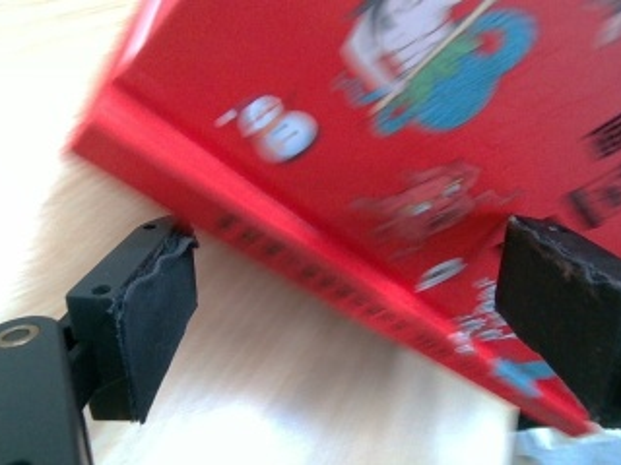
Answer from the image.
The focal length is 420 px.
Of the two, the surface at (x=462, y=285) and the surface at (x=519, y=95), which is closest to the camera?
the surface at (x=519, y=95)
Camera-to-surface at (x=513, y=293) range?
9.3 cm
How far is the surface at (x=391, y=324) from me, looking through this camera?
13.4 cm
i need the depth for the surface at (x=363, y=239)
11.9 cm
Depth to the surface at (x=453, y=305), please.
13.9 cm
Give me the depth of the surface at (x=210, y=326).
18.3 cm
